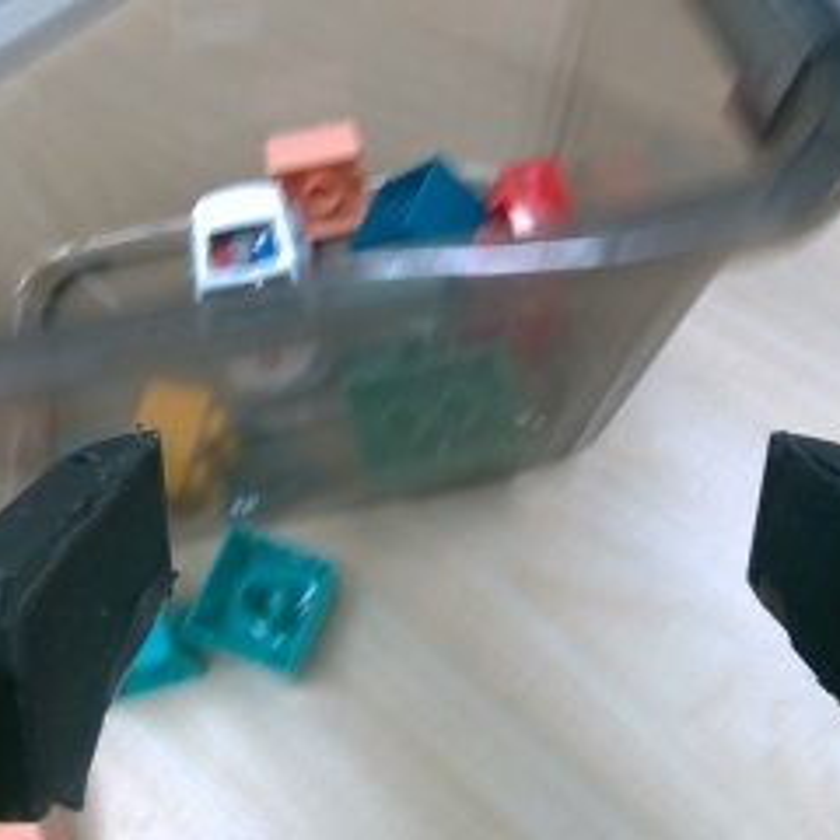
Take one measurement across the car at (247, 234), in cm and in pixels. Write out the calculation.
Real size: about 3.3 cm
Edges: (190, 248), (296, 224)
Size in pixels = sqrt((296 - 190)^2 + (248 - 224)^2) = 109 px
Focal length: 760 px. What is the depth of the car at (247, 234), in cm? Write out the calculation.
Distance = focal length * real size / size in pixels = 760 * 3.3 / 109 = 23.0 cm
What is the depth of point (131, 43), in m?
0.344
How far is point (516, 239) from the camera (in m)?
0.116
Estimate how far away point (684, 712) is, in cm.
20.5
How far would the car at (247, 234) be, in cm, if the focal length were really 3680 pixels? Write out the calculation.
Distance = focal length * real size / size in pixels = 3680 * 3.3 / 109 = 111.4 cm
